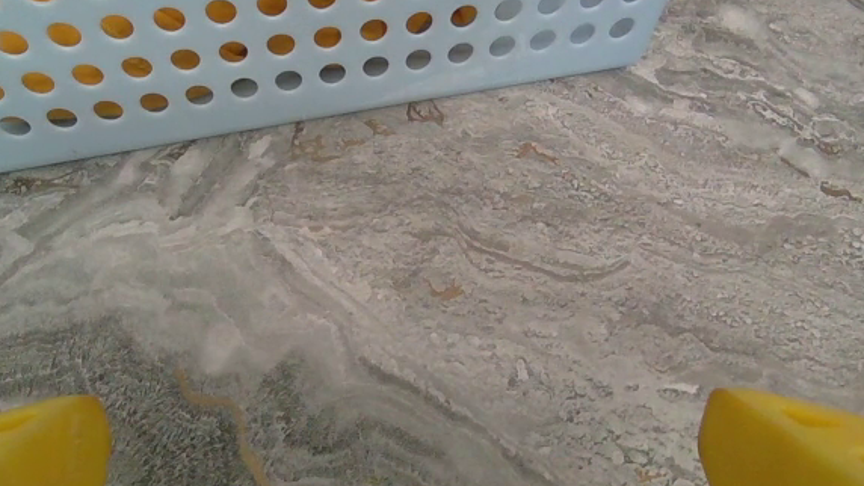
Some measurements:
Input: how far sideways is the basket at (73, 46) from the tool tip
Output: 0.095 metres left
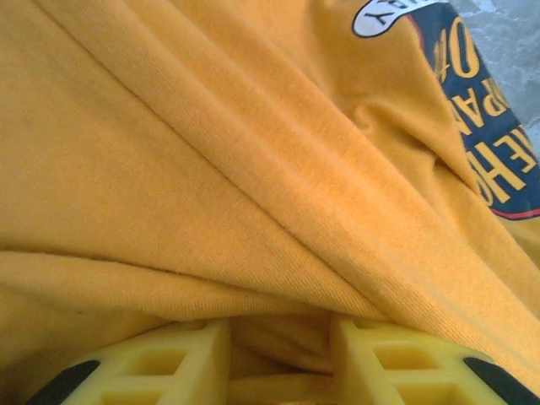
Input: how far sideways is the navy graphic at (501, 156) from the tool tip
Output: 0.120 metres right
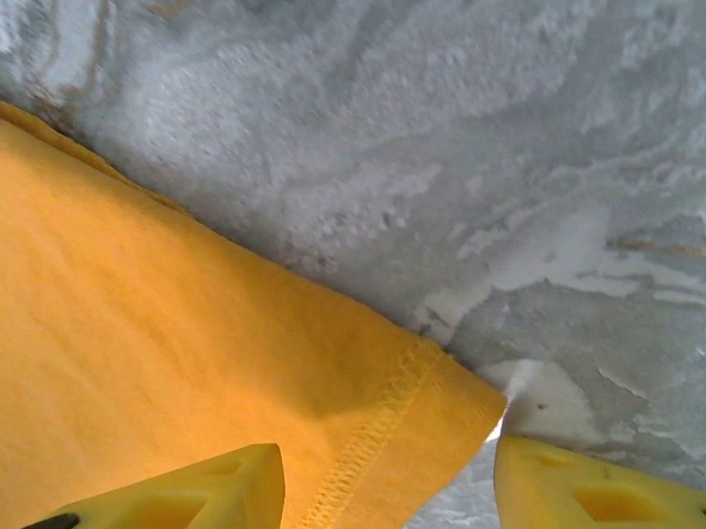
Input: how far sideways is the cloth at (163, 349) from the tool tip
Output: 0.058 metres left
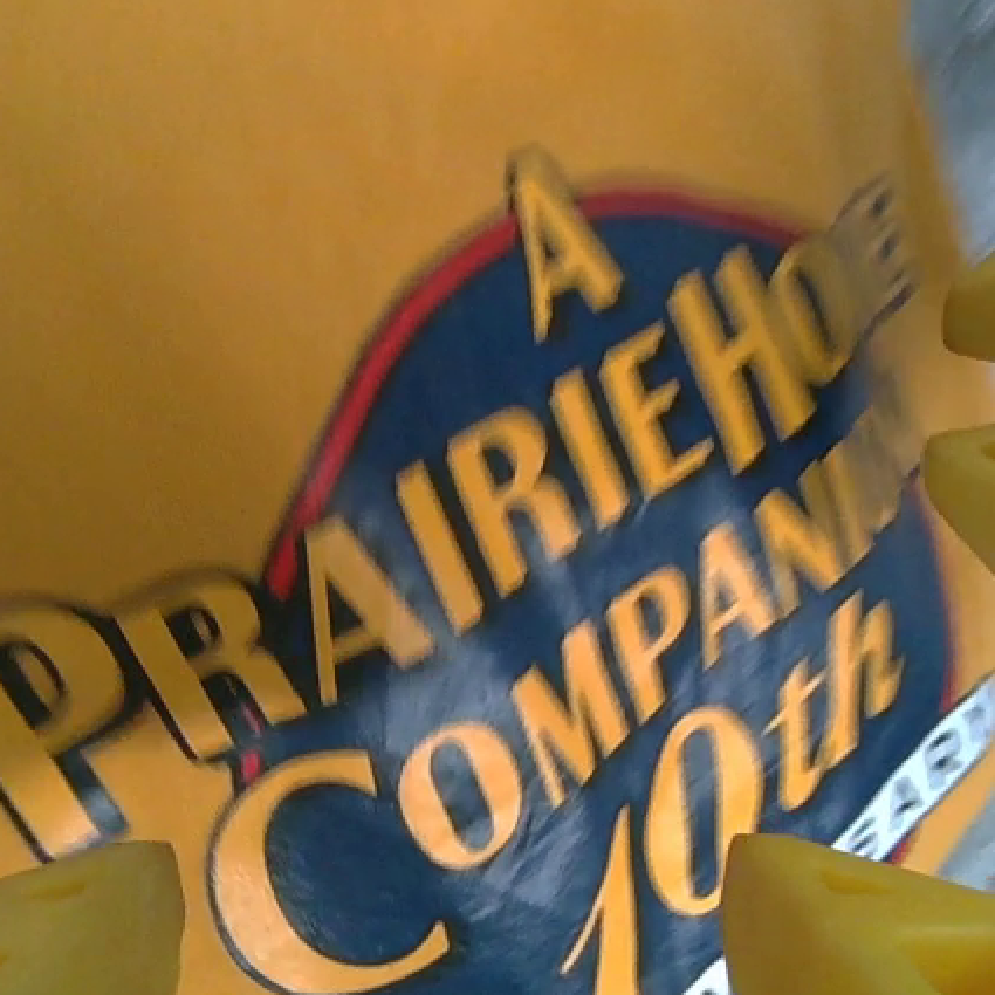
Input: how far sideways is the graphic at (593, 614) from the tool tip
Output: 0.022 metres right
